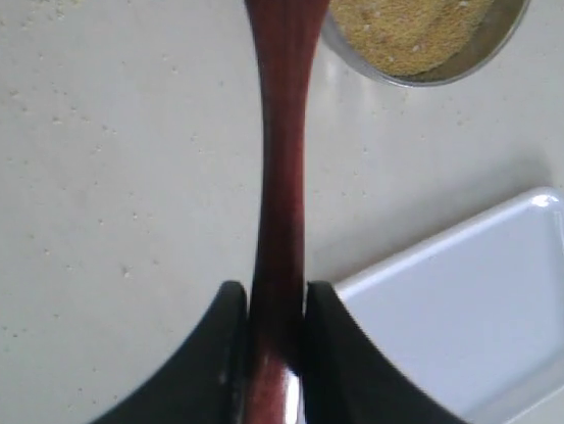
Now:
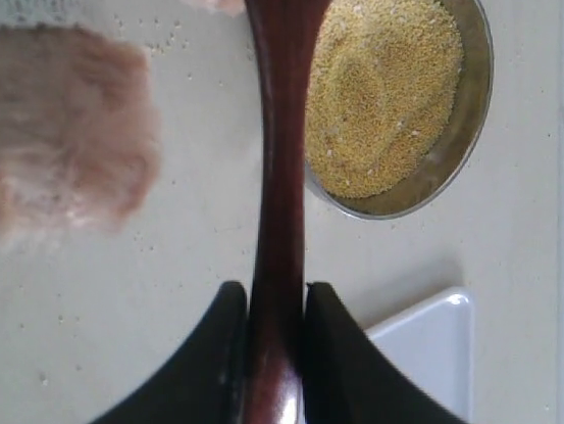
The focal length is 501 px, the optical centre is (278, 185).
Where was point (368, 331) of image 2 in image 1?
[441, 236]
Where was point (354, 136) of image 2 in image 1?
[394, 12]
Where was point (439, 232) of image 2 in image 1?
[514, 128]
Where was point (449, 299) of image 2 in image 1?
[534, 201]
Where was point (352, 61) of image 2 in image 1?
out of view
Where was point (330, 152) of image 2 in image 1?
[368, 27]
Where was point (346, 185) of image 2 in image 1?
[389, 62]
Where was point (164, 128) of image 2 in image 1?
[208, 29]
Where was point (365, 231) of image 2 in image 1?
[428, 128]
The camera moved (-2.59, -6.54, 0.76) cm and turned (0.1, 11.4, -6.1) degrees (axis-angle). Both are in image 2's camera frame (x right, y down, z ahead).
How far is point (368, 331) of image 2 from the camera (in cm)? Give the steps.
Match in image 1: (441, 236)
Lens distortion: small
Corrected for the turn = (441, 236) rotated by (-0.1, -11.4, 6.1) degrees = (330, 246)
Parallax in y = 246 − 331 = -85 px
Pixels from centre = 246 − 185 = 61 px
Depth = (focal length × move down − pixels from centre × move ahead) / parallax = (501 × (-6.54) − 61 × 0.76) / (-85) = (-3276.54 − 46.36) / (-85) = -3322.9 / (-85) = 39.1 cm
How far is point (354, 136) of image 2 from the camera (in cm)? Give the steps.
Match in image 1: (394, 12)
Lens distortion: small
Corrected for the turn = (394, 12) rotated by (-0.1, -11.4, 6.1) degrees = (309, 26)
Parallax in y = 26 − 136 = -110 px
Pixels from centre = 26 − 185 = -159 px
Depth = (focal length × move down − pixels from centre × move ahead) / parallax = (501 × (-6.54) − (-159) × 0.76) / (-110) = (-3276.54 − (-120.84)) / (-110) = -3155.7 / (-110) = 28.7 cm
